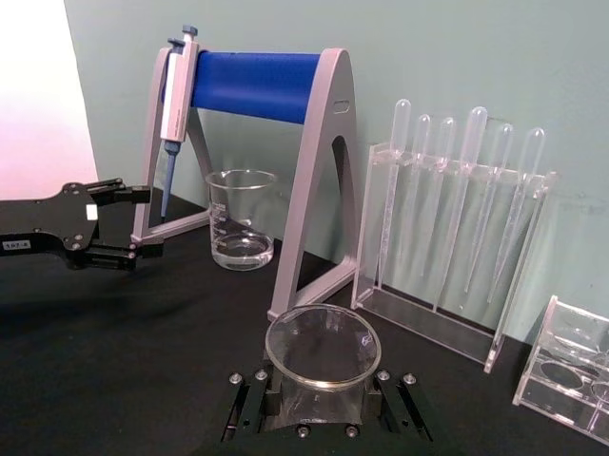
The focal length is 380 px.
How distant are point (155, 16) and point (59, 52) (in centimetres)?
38.0

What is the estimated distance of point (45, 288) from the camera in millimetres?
441

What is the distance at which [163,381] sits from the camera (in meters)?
0.32

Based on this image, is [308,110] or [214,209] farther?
[214,209]

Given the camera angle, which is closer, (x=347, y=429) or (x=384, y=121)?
(x=347, y=429)

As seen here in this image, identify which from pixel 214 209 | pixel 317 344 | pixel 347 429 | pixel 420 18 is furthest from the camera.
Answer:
pixel 214 209

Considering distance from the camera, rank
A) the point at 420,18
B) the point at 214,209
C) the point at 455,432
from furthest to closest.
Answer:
the point at 214,209, the point at 420,18, the point at 455,432

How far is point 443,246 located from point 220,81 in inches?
12.53

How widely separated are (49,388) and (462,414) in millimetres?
343

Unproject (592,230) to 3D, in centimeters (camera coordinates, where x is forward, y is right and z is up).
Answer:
(32.6, 25.5, -0.2)

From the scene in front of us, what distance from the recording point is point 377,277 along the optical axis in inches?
17.93

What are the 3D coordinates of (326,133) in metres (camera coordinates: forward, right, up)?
(0.357, 0.024, 0.091)

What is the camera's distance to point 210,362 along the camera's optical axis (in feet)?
1.13

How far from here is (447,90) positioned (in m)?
0.37

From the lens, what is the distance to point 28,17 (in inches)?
31.50

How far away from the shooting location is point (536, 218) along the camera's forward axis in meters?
0.31

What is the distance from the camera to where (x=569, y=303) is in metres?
0.35

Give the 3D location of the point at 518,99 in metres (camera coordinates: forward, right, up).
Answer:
(0.333, 0.194, 0.116)

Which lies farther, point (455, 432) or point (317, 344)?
point (455, 432)

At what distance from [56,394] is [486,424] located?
13.77 inches

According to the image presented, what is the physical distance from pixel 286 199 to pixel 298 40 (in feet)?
0.71

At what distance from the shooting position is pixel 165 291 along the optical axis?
1.461 ft

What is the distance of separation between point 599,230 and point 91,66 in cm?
97.7
